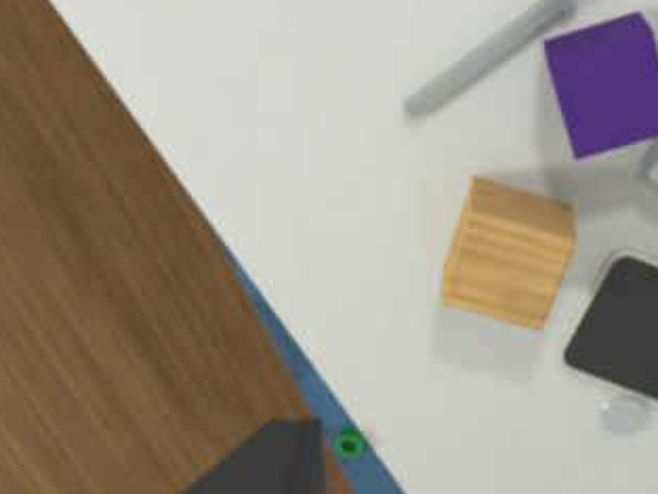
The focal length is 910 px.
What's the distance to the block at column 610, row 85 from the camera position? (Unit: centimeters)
About 34.6 centimeters.

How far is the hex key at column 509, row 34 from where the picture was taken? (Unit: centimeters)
About 37.8 centimeters.

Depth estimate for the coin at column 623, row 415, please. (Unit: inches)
About 18.0 inches.

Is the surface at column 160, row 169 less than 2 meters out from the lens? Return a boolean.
True

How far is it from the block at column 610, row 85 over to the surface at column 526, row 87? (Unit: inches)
About 2.1 inches.

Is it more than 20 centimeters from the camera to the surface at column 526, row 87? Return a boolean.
True

